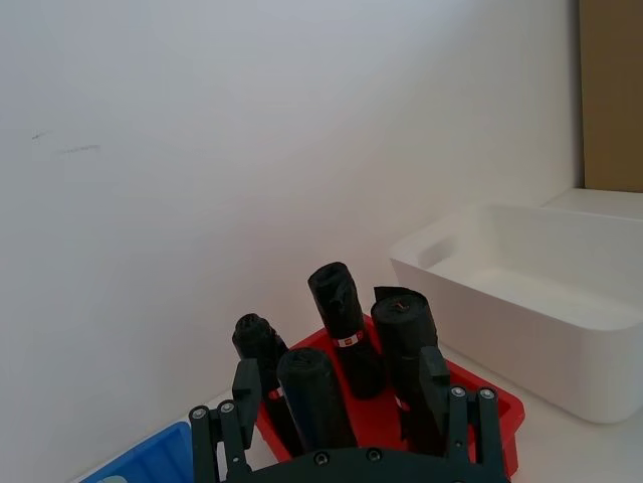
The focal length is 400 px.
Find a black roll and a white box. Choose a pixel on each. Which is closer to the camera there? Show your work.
Black roll: pixel (332, 284), depth ~ 39.5 cm
White box: pixel (532, 289), depth ~ 54.8 cm
Compare the depths: 39.5 < 54.8
Answer: black roll
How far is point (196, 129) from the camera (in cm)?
46.9
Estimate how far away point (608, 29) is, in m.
0.702
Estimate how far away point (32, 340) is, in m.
0.422
